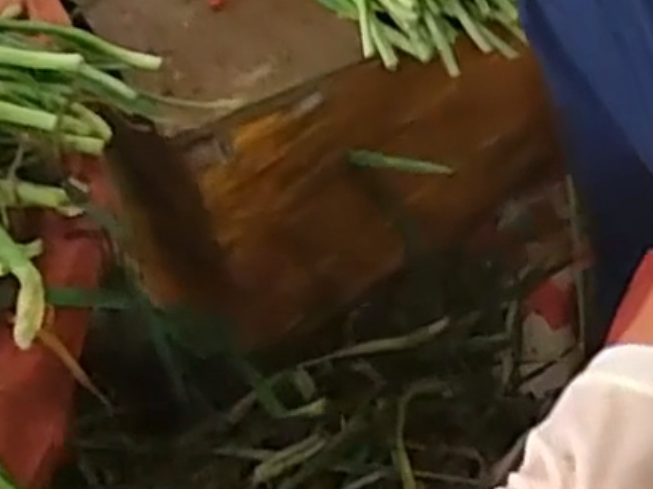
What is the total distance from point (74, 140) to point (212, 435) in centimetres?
26.2

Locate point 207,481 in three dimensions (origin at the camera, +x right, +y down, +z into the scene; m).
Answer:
(-0.074, 0.150, 0.660)

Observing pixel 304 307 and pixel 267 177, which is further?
pixel 304 307

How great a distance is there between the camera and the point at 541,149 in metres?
0.993

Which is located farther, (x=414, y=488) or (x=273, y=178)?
(x=273, y=178)

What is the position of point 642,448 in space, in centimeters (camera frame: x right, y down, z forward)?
(7.9, 5.1, 24.8)

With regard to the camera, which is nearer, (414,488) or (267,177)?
(414,488)

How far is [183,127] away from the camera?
2.055ft

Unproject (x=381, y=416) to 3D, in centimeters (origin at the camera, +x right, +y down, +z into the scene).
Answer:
(3.8, 11.8, 70.1)

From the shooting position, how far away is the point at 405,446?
67.1 cm

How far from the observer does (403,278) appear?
93.7 centimetres

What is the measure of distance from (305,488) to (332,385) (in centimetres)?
14.6

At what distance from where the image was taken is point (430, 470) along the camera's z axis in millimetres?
653

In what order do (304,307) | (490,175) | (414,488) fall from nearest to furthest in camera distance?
(414,488)
(304,307)
(490,175)

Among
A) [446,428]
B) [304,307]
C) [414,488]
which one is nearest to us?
[414,488]

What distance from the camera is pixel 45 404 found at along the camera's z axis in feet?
1.621

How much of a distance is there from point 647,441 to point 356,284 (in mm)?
657

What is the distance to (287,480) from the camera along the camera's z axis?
63.6 cm

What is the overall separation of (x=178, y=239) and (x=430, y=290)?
33.6 cm

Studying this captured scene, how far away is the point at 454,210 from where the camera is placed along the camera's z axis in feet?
3.217

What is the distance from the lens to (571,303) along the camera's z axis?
3.053ft

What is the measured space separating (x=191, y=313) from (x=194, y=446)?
94mm

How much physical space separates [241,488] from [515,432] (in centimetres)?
20.0
